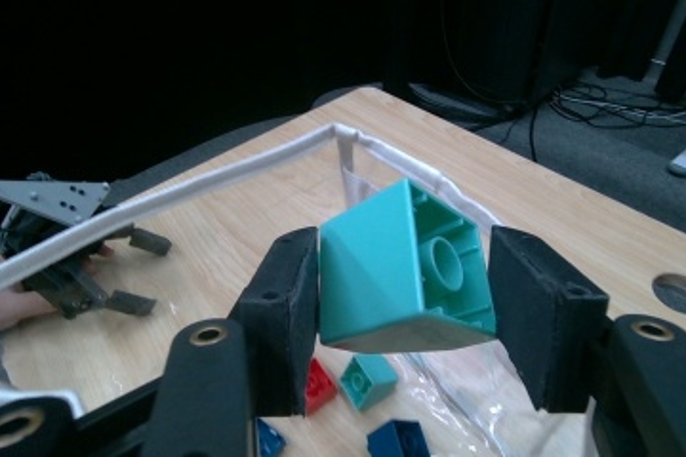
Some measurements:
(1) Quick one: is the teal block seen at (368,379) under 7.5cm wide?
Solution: Yep.
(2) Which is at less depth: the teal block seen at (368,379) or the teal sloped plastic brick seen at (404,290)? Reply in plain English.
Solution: The teal sloped plastic brick sits closer.
